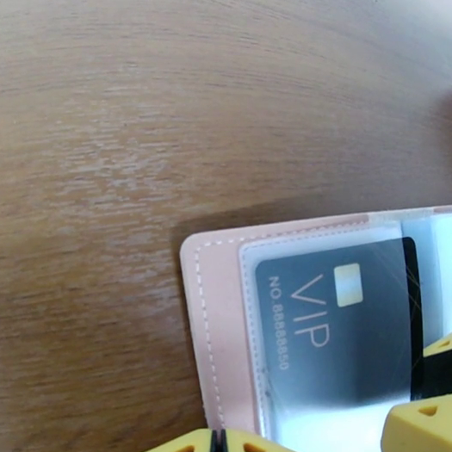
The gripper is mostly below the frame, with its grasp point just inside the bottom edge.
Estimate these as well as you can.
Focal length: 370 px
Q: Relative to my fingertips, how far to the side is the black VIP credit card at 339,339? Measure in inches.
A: right: 1.2 in
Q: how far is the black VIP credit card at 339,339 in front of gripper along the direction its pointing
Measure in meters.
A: 0.020 m
